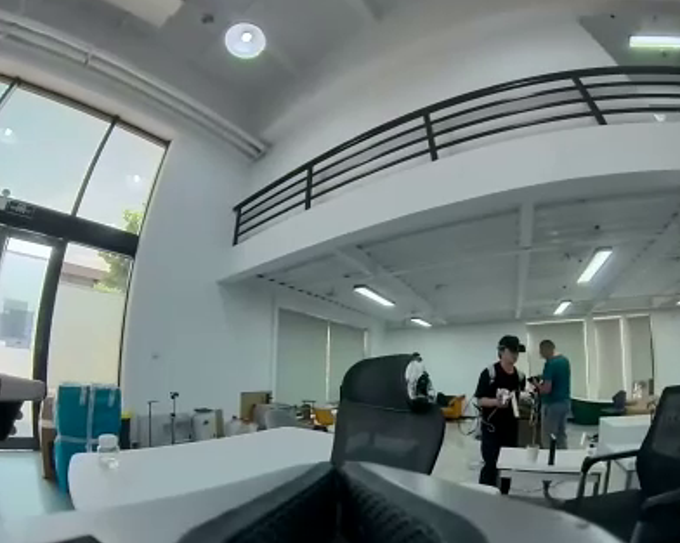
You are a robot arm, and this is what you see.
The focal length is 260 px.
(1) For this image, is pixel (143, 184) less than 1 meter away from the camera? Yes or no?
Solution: No.
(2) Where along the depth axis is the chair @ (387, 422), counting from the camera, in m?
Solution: About 0.68 meters.
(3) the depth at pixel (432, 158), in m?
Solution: About 2.33 meters.
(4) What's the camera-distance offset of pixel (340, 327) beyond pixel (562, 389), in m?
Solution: About 3.51 meters.
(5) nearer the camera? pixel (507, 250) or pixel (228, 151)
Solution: Pixel (507, 250).
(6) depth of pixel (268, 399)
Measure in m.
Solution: About 3.77 meters.
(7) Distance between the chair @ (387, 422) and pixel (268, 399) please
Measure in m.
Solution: About 3.71 meters.
